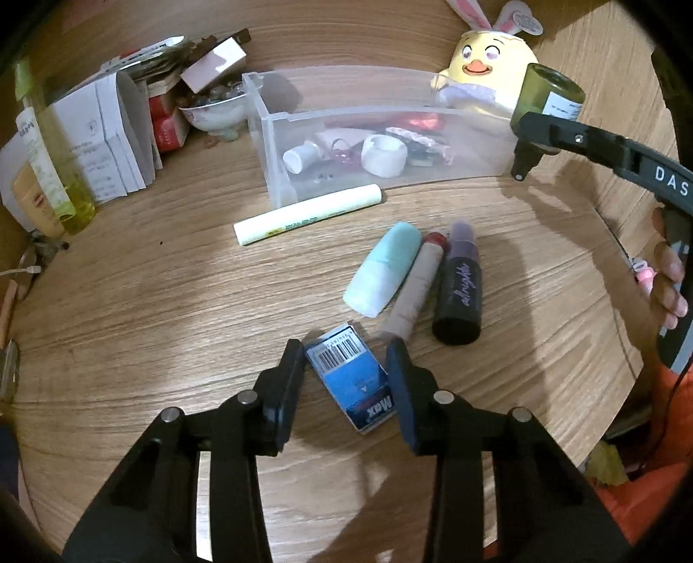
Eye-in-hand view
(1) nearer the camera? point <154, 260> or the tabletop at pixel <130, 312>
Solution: tabletop at pixel <130, 312>
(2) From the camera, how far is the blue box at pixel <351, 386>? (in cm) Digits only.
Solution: 11.4
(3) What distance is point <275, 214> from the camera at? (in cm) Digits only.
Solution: 16.7
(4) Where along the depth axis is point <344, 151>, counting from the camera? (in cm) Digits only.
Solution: 16.0
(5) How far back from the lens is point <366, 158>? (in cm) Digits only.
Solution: 17.3
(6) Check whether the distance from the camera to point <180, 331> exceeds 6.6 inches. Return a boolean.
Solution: False
